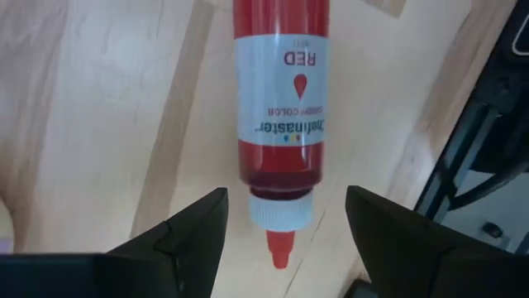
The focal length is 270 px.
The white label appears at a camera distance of 0.087 meters.
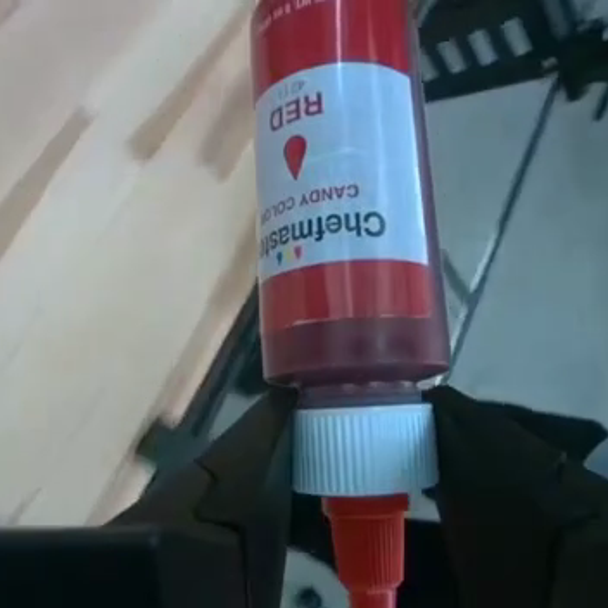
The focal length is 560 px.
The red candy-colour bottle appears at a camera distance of 0.092 meters.
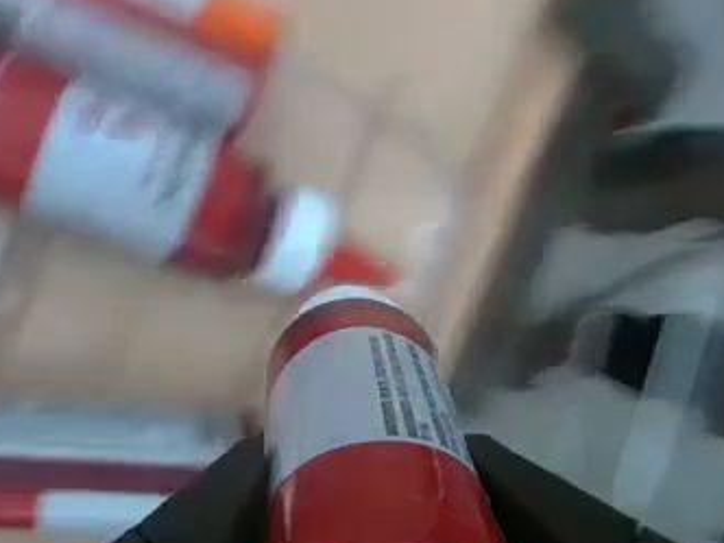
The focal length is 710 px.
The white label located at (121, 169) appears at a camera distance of 0.169 meters.
